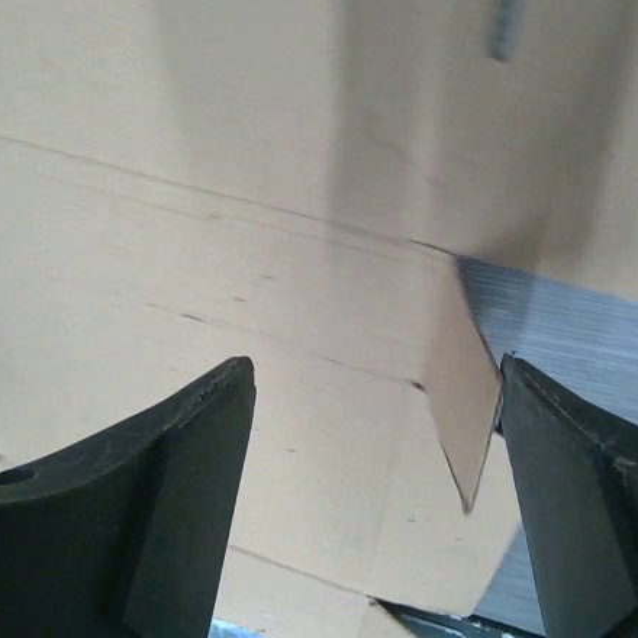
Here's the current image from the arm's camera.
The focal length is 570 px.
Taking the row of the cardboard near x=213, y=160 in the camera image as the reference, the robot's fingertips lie below it.
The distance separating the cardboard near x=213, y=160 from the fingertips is 9.0cm.
